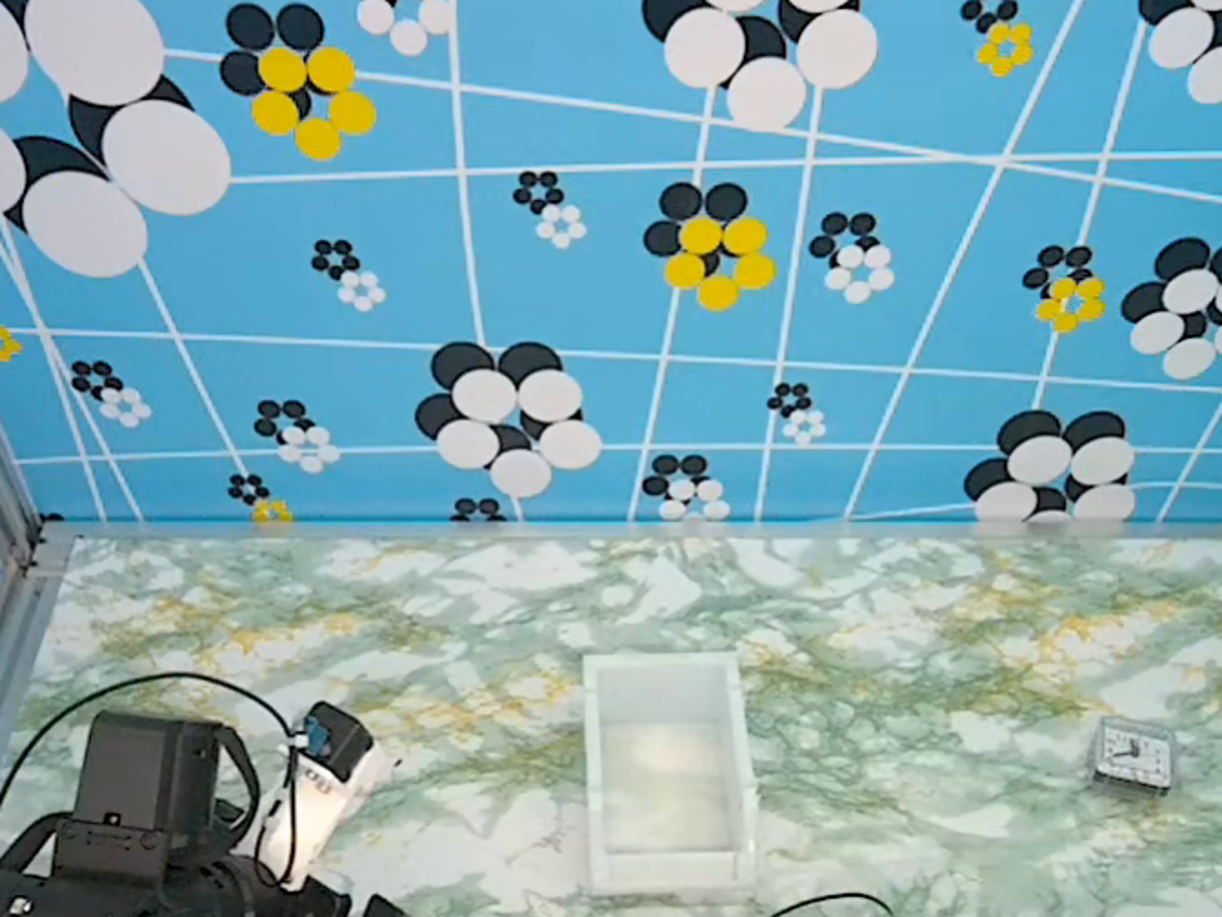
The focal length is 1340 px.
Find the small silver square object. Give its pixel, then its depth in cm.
(1133, 754), 104.2 cm
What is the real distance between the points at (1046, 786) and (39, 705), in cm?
81.8
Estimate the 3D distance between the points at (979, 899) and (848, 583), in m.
0.320
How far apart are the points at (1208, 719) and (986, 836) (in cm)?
22.9
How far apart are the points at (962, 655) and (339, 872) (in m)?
0.548
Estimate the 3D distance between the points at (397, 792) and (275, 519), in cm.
34.2
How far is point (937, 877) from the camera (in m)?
1.001
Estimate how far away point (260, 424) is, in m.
1.185
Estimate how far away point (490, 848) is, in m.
1.022
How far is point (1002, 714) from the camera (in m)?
1.095
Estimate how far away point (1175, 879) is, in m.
0.998
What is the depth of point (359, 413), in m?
1.181
